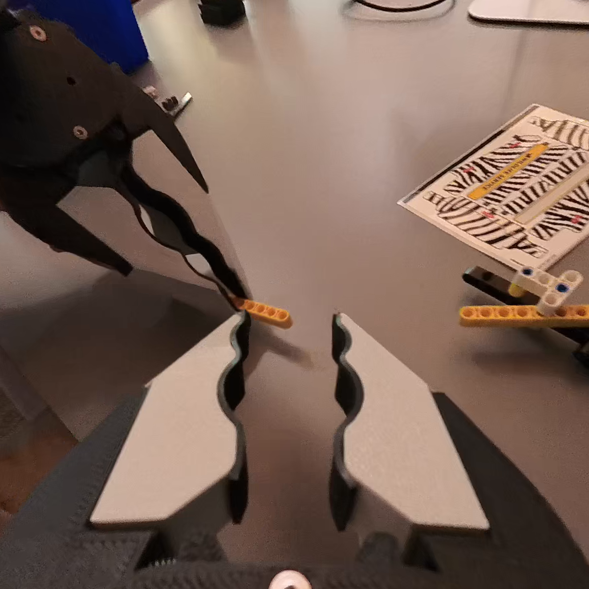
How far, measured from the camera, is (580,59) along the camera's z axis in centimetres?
33.7

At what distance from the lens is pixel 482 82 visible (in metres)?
0.345

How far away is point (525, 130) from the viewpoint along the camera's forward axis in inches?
11.54

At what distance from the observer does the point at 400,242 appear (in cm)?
24.8

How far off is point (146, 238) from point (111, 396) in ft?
0.333

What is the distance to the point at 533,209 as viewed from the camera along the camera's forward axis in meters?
0.243

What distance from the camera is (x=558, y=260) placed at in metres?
0.215

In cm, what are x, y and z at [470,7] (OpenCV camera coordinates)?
(18.2, -29.0, 42.6)

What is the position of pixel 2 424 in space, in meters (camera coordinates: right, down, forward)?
(-0.885, 0.401, 1.025)

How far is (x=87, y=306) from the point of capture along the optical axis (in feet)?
0.871

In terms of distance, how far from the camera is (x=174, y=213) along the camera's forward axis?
0.675 ft

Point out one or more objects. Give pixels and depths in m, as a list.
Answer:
- zebra-striped sticker sheet [540,188]: 0.254 m
- partly built model [586,318]: 0.165 m
- blue bin [96,7]: 0.464 m

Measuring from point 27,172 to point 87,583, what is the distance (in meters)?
0.172

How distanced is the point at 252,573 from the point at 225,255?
0.175 m
